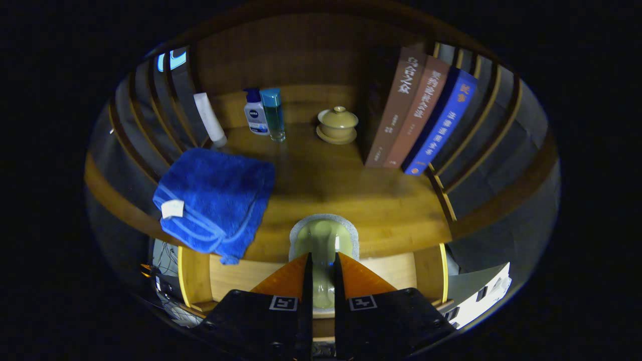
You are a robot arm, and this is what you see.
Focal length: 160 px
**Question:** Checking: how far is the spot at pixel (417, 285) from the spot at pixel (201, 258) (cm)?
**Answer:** approximately 48.0 cm

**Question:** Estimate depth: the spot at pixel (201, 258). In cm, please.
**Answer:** approximately 24.3 cm

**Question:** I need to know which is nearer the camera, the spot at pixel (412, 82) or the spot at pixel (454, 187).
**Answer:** the spot at pixel (412, 82)

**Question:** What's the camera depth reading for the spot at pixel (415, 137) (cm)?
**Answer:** approximately 23.4 cm

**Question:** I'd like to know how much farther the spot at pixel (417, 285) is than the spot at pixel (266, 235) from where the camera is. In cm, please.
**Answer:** approximately 3.7 cm

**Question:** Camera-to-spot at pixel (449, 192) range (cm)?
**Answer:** approximately 25.2 cm

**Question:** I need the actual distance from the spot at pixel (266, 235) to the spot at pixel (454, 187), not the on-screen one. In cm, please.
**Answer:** approximately 33.4 cm

